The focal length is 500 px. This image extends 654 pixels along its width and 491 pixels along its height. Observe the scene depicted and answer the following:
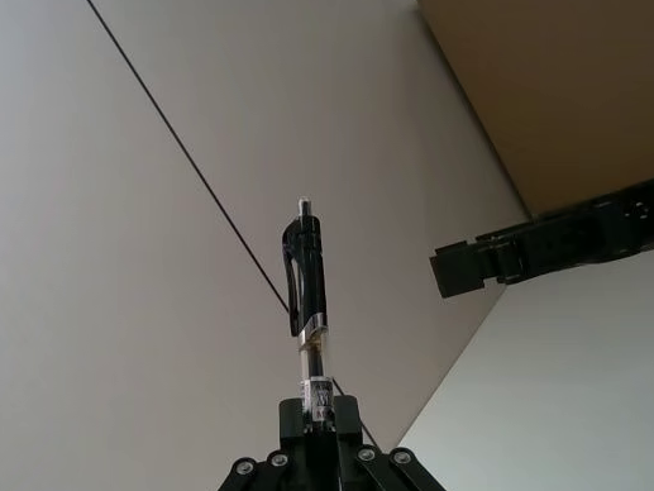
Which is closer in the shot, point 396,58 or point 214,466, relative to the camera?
point 214,466

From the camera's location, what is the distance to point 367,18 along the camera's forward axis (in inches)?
32.23

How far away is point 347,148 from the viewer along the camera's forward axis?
71.8 centimetres

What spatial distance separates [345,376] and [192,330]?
208 mm

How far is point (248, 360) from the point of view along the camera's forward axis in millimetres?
538

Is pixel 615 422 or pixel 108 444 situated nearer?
pixel 108 444

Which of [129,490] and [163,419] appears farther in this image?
[163,419]

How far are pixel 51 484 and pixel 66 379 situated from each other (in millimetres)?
84

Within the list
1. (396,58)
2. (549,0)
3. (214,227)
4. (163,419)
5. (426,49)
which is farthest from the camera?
(426,49)

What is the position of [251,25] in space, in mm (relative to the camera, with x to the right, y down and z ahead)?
(-102, -293, 659)

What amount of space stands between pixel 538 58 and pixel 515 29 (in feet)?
0.191

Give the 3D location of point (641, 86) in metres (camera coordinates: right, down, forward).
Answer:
(0.444, -0.224, 0.724)

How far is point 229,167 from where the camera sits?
58.7cm

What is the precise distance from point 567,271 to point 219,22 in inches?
25.61

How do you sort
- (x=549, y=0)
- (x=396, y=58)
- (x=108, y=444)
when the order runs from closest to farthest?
(x=108, y=444) < (x=549, y=0) < (x=396, y=58)

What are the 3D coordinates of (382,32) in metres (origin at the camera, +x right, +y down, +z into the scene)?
(0.092, -0.354, 0.833)

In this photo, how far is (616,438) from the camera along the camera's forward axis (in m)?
0.472

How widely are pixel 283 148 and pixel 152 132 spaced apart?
174mm

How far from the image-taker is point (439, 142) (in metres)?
0.861

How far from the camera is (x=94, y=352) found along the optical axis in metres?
0.442

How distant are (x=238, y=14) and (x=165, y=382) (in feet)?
1.556

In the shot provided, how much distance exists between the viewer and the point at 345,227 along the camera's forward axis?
68.0cm

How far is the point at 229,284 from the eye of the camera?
54.8 centimetres
